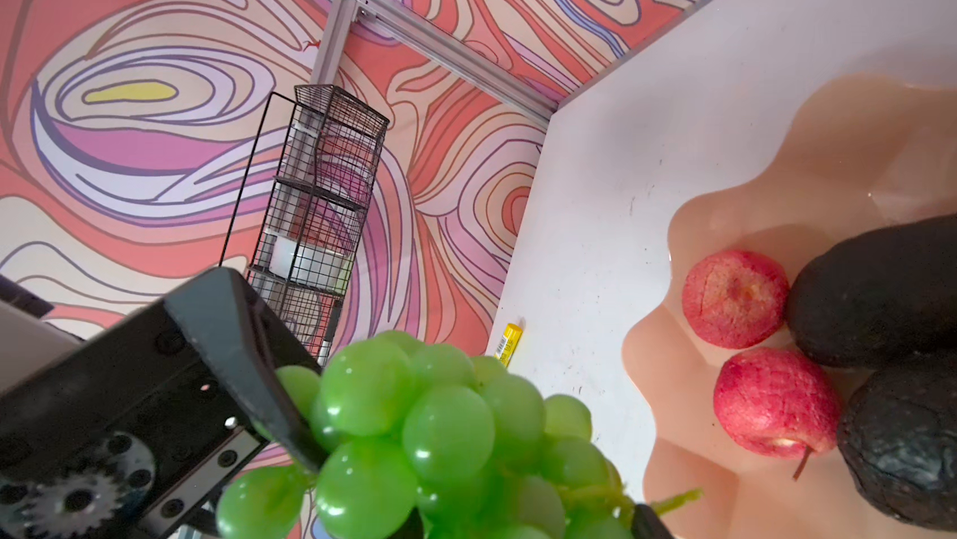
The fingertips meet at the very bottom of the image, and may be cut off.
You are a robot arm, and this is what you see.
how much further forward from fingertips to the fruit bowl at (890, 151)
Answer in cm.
13.8 centimeters

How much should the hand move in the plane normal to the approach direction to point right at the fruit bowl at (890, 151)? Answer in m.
0.187 meters to the right; 0.068 meters up

